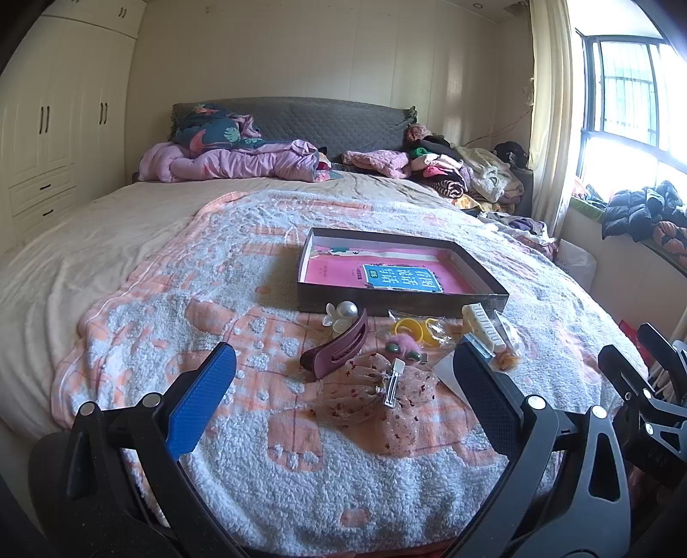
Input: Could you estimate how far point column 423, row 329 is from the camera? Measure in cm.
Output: Roughly 29.3 cm.
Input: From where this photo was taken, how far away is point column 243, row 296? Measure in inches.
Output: The depth is 13.1 in.
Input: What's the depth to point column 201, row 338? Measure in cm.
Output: Approximately 25.3 cm.
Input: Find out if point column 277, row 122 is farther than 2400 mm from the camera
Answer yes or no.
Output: No.
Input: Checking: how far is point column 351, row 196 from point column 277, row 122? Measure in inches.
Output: It comes to 53.7 in.
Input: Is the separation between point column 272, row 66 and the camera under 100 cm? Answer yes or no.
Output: No.
